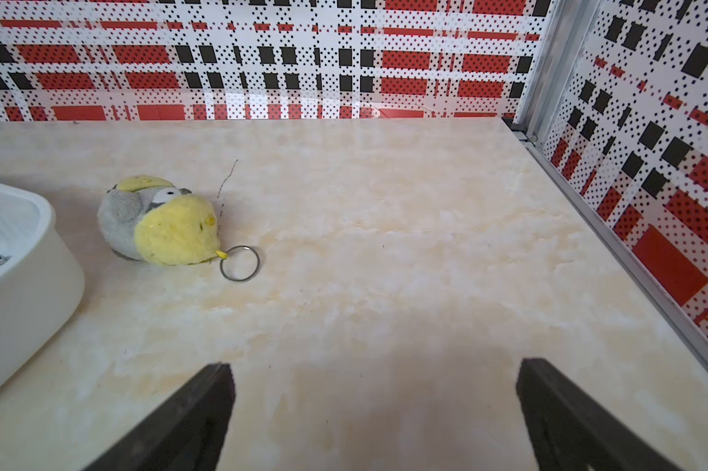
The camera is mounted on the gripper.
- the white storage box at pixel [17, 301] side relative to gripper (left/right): left
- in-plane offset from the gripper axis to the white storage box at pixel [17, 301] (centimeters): 20 left, then 3 down
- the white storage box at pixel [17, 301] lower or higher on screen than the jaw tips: higher
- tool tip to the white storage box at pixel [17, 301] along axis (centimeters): 7
